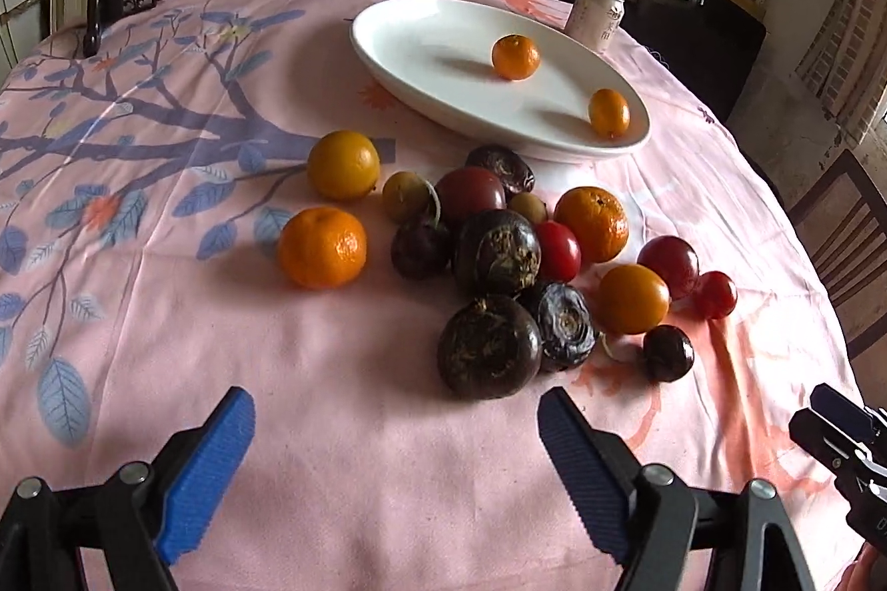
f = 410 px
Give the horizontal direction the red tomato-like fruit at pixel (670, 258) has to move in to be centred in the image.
left
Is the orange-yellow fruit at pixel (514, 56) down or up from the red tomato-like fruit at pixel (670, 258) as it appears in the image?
up
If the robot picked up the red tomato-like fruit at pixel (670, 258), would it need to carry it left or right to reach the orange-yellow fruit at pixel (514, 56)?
left
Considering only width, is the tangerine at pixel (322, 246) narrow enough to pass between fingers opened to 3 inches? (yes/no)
Yes.
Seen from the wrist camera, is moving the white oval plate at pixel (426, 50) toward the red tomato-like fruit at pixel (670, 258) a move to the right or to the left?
right
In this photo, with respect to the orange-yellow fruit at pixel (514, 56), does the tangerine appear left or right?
left
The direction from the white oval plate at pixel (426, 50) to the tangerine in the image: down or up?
down
